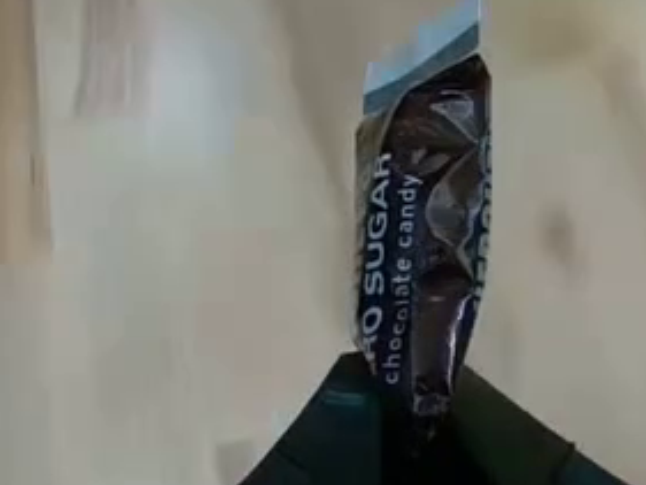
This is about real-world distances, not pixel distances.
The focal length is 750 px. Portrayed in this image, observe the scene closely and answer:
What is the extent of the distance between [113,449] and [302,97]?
132mm

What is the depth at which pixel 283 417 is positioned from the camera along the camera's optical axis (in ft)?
0.741

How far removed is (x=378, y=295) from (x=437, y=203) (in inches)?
0.52

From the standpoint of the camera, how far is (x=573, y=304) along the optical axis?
23.3 cm

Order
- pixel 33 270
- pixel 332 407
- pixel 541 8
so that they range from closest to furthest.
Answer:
pixel 332 407 → pixel 33 270 → pixel 541 8

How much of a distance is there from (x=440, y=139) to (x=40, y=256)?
0.628 ft

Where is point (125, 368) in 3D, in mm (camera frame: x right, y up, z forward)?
(-62, -40, 234)

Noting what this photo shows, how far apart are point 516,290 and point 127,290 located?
0.408ft

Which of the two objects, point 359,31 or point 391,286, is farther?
point 359,31

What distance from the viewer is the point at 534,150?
253mm

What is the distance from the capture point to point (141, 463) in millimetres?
223

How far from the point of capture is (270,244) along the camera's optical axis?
0.808 ft

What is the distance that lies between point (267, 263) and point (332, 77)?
0.239ft

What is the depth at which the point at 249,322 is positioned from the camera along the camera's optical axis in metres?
0.237

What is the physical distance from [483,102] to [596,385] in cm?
15.7

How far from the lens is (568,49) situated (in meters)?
0.267

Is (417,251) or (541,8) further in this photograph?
(541,8)

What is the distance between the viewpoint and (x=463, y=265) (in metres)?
0.088

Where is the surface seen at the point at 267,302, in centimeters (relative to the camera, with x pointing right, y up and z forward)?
(-1.7, -1.9, 23.9)

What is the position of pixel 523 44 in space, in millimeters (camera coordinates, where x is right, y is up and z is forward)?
(72, 70, 269)

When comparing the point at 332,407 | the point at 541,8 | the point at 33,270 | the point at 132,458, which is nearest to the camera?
the point at 332,407

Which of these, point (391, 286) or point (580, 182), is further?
point (580, 182)

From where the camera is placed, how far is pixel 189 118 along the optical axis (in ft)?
0.871
